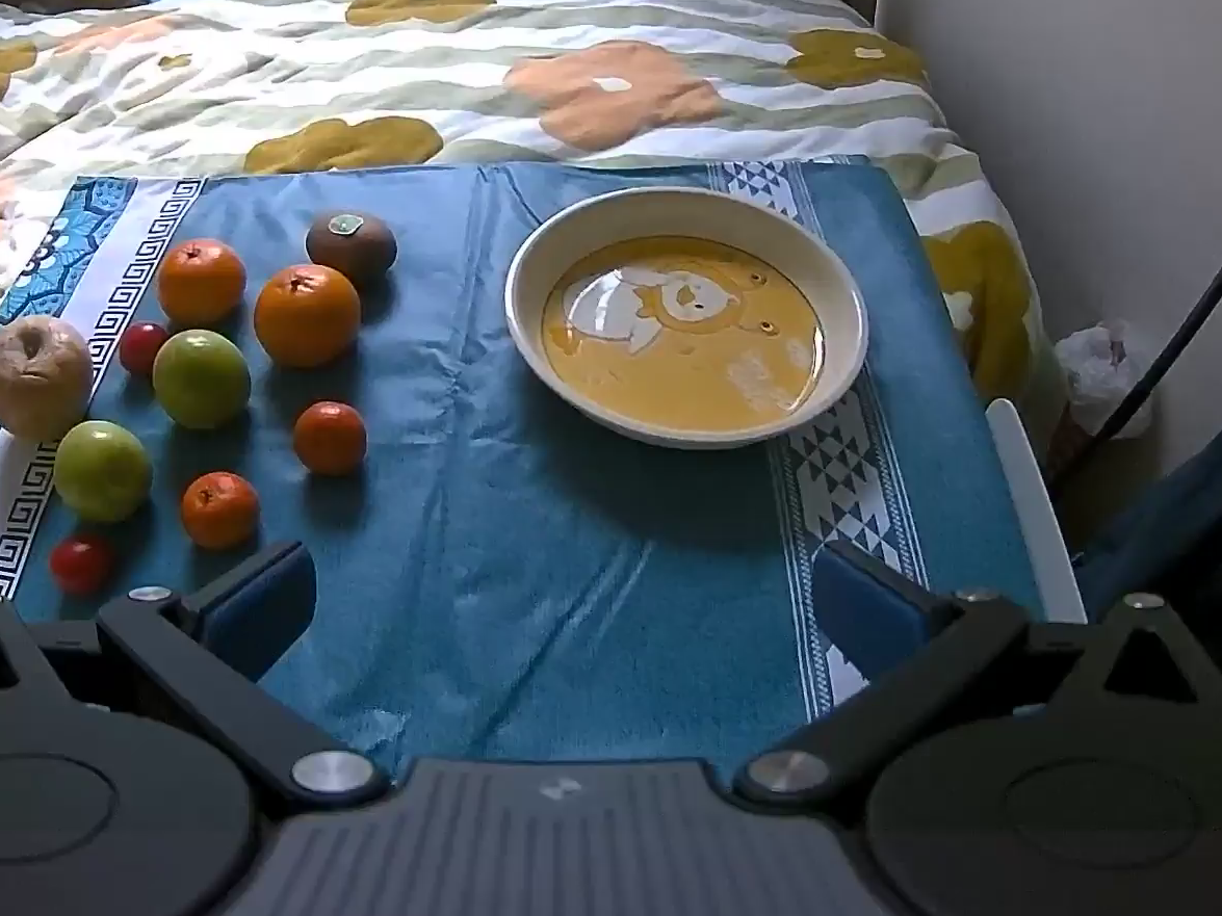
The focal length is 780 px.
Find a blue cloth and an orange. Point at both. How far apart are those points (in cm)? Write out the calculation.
Blue cloth: pixel (533, 580), depth ~ 34.3 cm
Orange: pixel (307, 318), depth ~ 40.7 cm
Difference in the image plane ~ 17.5 cm
Depth difference = 40.7 - 34.3 = 6.4 cm
Distance = sqrt(difference in the image plane**2 + depth difference**2) = sqrt(17.5**2 + 6.4**2) = 18.6 cm
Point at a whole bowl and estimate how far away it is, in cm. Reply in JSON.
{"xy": [659, 210], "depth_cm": 49.0}
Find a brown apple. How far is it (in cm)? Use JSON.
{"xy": [35, 365], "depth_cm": 35.8}
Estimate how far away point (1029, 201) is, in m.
1.01
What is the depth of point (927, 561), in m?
0.34
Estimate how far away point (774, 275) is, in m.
0.47
